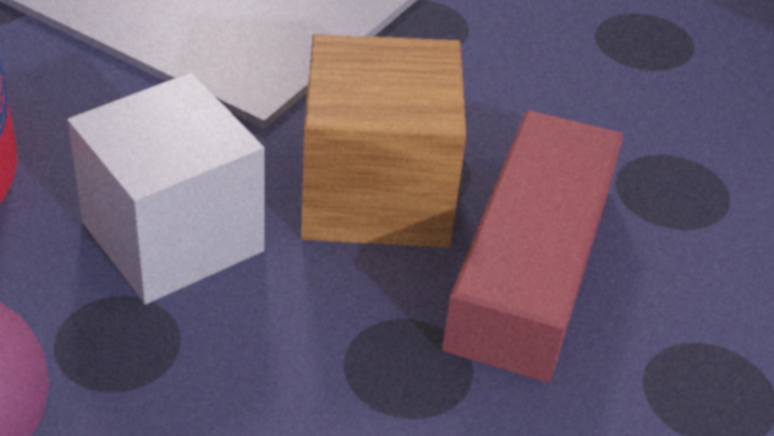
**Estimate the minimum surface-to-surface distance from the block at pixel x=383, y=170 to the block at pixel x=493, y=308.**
0.7 cm

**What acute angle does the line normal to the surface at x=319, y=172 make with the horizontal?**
0°

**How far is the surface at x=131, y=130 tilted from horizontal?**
0°

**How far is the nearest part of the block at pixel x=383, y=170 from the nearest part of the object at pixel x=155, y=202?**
0.9 cm

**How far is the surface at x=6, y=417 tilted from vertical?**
14°

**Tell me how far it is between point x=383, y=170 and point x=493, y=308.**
3.9 cm

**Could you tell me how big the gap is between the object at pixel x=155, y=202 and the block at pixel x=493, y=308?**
4.4 cm

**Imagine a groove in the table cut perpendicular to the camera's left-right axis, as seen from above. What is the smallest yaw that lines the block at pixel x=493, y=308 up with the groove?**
14°

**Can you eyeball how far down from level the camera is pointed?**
43°

